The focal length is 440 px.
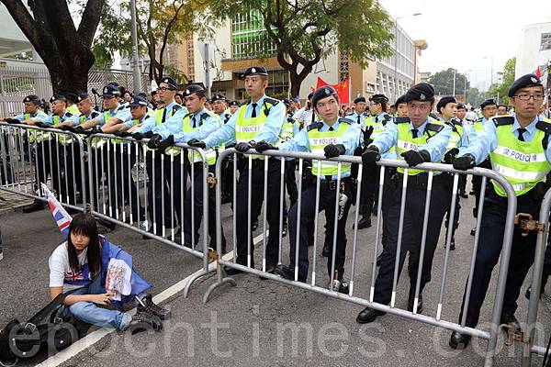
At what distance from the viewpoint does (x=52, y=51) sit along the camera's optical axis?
10258 mm

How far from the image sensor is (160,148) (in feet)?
14.8

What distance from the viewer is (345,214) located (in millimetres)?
3930

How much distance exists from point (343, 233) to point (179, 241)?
6.35 feet

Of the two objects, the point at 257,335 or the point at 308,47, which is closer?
the point at 257,335

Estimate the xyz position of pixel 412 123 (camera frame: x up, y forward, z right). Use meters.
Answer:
(0.53, 3.84, 1.20)

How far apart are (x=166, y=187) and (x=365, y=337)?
3471 mm

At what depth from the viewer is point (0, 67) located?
45.9 feet

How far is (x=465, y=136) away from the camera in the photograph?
244 inches

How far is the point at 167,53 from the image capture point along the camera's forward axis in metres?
58.2

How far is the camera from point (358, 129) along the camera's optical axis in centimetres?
400

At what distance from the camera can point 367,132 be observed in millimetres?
8438

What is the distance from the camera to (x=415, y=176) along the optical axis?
359 centimetres

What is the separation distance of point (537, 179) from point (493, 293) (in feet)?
5.21

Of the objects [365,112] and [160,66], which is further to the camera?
[160,66]

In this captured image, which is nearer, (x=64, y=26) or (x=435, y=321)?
(x=435, y=321)

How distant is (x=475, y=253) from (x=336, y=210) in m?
1.04

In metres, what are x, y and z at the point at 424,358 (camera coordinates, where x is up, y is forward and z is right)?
(-1.22, 3.08, 1.04)

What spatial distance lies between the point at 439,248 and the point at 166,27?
19701 millimetres

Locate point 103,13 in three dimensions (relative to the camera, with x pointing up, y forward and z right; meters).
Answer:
(7.55, 19.50, -7.63)

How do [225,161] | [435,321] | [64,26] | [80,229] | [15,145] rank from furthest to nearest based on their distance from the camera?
1. [64,26]
2. [15,145]
3. [225,161]
4. [80,229]
5. [435,321]

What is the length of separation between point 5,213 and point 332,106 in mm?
5757

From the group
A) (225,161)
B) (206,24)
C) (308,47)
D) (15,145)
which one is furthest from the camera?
(206,24)
